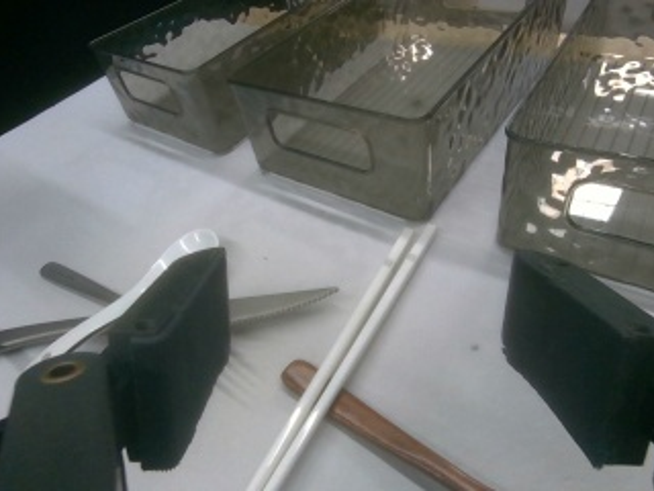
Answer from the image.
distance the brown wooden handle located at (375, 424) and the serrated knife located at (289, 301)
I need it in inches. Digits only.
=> 3.2
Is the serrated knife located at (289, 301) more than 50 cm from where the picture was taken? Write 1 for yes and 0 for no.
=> 0
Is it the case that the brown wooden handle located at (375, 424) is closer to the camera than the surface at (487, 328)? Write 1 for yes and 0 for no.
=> 1
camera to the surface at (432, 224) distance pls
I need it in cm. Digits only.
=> 28.5
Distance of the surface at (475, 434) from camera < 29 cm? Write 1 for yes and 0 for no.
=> 1
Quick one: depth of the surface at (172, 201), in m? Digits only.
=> 0.349
